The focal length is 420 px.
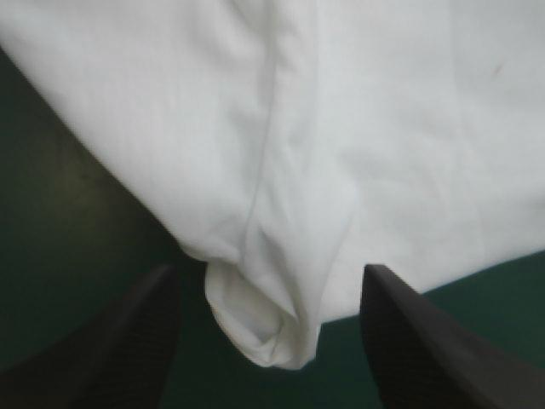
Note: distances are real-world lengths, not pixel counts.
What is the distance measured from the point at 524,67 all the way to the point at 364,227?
101 mm

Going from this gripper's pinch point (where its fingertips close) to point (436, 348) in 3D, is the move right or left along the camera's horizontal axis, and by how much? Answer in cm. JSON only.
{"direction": "right", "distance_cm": 2.8}

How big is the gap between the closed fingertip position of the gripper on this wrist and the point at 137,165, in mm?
87

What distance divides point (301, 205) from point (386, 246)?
0.052m

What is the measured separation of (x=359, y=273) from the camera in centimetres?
20.7

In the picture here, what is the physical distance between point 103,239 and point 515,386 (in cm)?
17.9

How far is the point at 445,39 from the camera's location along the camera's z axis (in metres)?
0.184

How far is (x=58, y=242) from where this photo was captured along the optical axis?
0.200m

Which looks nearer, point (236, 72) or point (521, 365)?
point (521, 365)

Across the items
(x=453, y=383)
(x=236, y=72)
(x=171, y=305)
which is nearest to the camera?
(x=453, y=383)

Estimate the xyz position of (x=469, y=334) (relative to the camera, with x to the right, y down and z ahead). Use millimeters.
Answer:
(39, 29, 82)

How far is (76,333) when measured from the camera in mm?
82

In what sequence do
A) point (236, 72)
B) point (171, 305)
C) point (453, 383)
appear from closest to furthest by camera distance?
point (453, 383), point (171, 305), point (236, 72)

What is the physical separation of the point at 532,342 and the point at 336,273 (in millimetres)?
114

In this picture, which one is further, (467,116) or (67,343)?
(467,116)

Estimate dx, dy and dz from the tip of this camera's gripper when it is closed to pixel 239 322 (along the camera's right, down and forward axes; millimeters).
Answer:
(-15, 32, 74)

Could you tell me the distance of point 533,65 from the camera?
0.620 ft

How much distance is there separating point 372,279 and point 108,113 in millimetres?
126

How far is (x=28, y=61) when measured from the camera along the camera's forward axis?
16.9cm

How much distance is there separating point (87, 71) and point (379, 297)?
143mm

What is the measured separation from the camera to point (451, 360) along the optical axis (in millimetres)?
72

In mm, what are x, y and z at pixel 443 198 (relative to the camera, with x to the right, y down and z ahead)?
(83, 7, 201)

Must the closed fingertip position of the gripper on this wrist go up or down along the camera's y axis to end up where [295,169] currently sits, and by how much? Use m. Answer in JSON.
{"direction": "up", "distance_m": 0.038}

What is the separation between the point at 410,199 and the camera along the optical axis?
0.200 meters

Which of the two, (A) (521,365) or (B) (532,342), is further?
(B) (532,342)

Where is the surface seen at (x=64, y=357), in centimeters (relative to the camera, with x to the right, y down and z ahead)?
(-3.5, 3.0, 7.3)

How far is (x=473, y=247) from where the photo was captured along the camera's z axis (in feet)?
0.686
